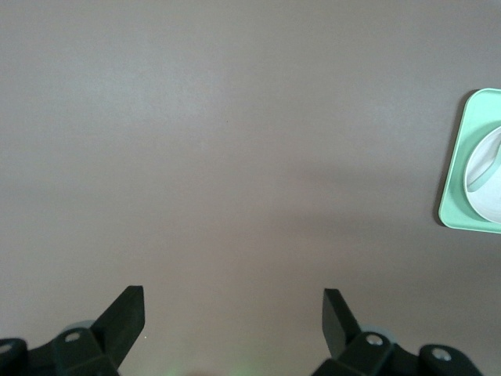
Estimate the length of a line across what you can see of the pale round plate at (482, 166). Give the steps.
True size ~ 14.4 cm
Edge pixels: (482, 140), (482, 216)
Apparent size = 216 - 140 = 76 px
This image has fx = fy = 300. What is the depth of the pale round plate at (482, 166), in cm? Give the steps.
Depth = focal length * true size / apparent size = 300 * 14.4 / 76 = 56.8 cm
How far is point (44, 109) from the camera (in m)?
0.559
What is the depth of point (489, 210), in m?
0.578
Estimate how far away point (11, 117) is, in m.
0.562
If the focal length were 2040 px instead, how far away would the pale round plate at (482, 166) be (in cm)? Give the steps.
Depth = focal length * true size / apparent size = 2040 * 14.4 / 76 = 386.5 cm
